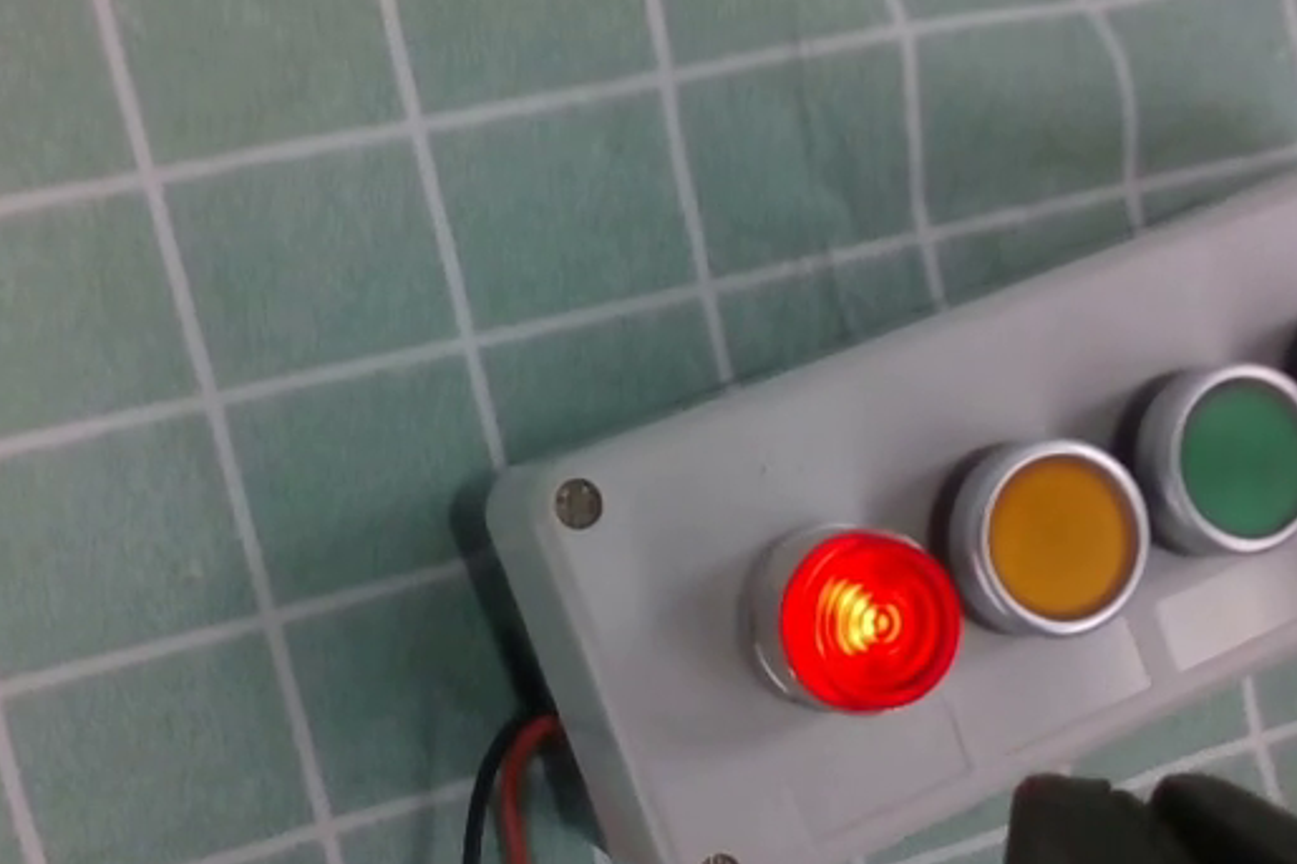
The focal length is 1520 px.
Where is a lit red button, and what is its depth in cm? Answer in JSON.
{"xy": [865, 620], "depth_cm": 20.5}
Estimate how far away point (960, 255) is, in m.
0.298
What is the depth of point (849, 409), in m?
0.222
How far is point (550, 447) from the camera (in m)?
0.278
